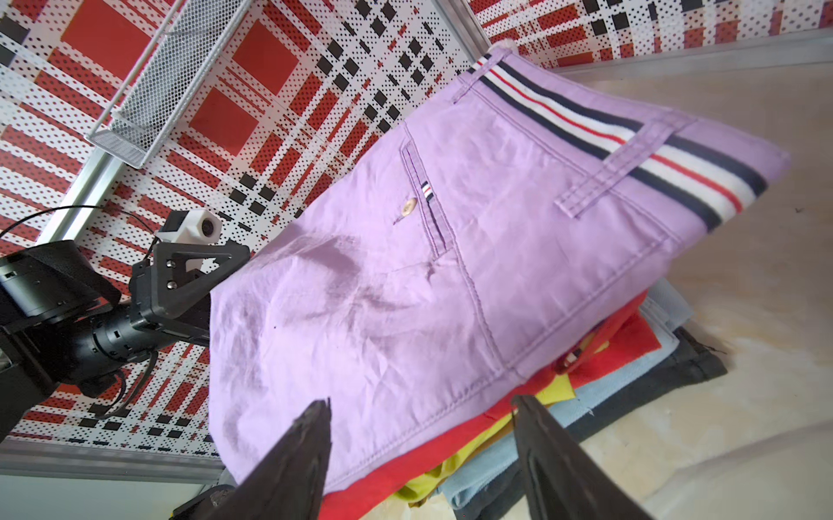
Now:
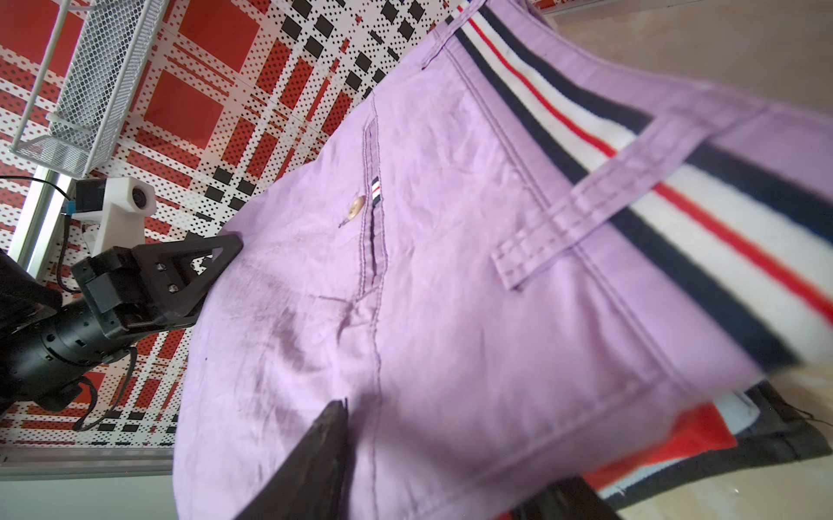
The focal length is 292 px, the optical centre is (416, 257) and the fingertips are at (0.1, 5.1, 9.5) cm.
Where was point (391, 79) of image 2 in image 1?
[423, 112]
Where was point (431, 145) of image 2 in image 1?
[474, 152]
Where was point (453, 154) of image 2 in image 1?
[495, 156]
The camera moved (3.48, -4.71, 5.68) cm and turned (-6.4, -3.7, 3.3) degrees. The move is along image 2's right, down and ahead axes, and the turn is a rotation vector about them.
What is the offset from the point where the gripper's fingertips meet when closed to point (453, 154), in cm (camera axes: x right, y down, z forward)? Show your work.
Same point in image 1: (495, 156)
Lens distortion: small, but non-square pixels can throw off triangulation
Depth ≈ 11.6 cm
Right of the camera ≈ 1.5 cm
Down from the camera ≈ -3.8 cm
From the fingertips = (right, down, depth) - fingertips = (1.5, -3.8, 11.6) - (0.1, 5.1, 9.5) = (1.4, -8.9, 2.1) cm
Would the fingertips close on that exact spot? no
